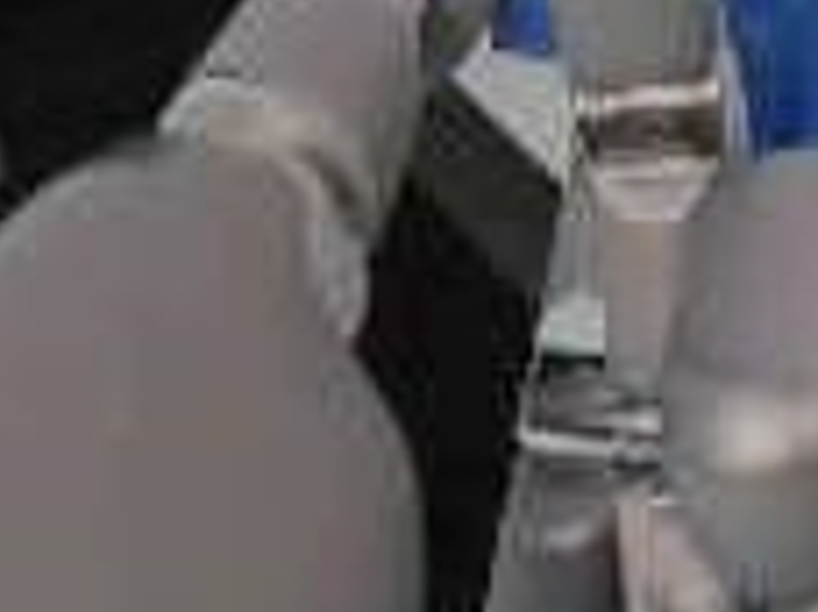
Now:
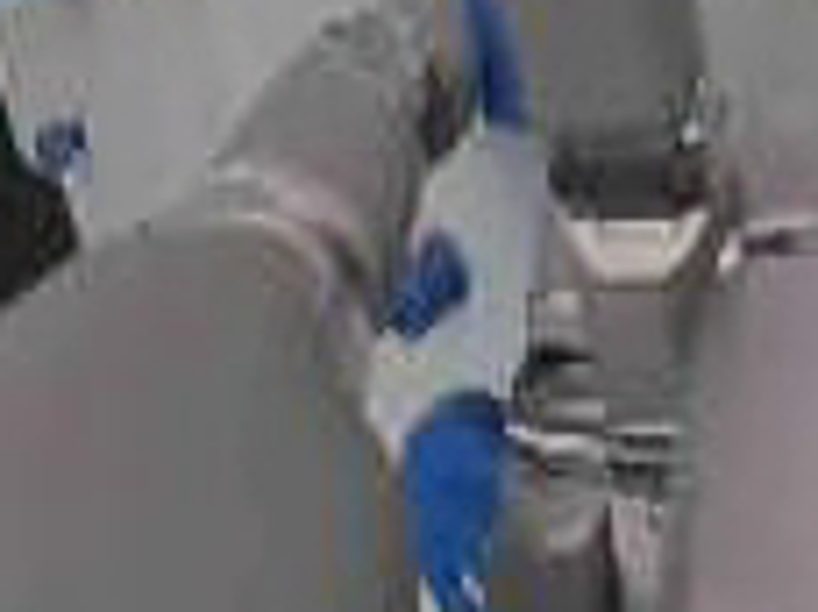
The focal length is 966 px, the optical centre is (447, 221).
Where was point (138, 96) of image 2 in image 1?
out of view
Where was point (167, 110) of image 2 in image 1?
out of view
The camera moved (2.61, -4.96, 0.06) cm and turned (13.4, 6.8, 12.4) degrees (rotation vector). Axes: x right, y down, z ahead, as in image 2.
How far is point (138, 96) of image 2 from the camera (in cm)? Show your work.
Match in image 1: out of view, so can't triangulate
Depth by eye ≈ 24.6 cm
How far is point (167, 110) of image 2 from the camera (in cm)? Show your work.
Match in image 1: out of view, so can't triangulate
Depth by eye ≈ 23.7 cm
